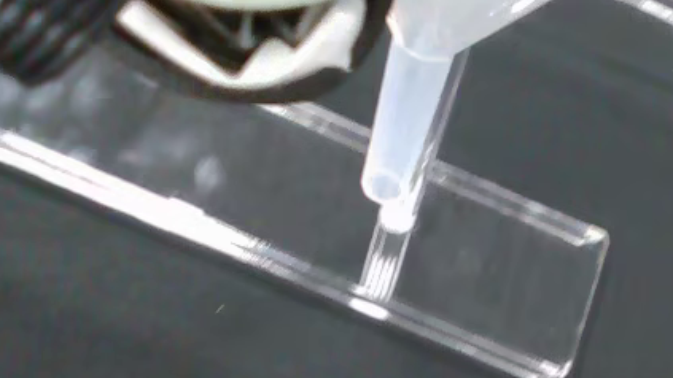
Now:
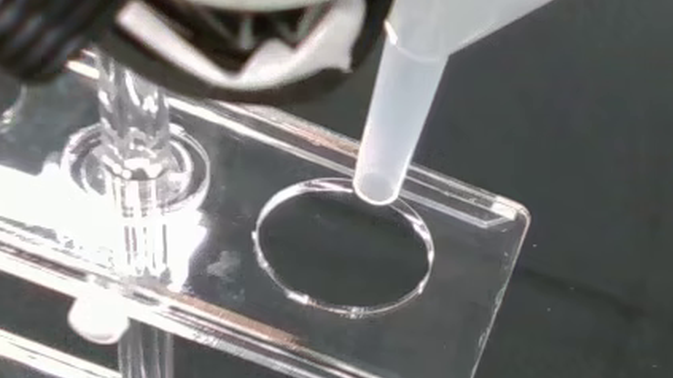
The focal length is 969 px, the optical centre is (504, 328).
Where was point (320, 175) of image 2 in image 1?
out of view
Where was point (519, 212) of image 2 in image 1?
out of view
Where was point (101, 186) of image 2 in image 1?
out of view
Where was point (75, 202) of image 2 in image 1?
out of view
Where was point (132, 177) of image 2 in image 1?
out of view
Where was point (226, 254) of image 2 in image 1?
out of view
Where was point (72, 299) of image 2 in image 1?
hidden
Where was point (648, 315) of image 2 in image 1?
out of view
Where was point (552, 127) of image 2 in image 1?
out of view
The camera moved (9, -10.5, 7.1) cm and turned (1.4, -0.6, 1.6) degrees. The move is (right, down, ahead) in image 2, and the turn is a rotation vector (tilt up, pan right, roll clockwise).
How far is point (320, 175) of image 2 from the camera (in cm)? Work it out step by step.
In image 1: out of view, so can't triangulate
Depth ≈ 25.5 cm
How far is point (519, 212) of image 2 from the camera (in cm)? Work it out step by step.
In image 1: out of view, so can't triangulate
Depth ≈ 26.8 cm
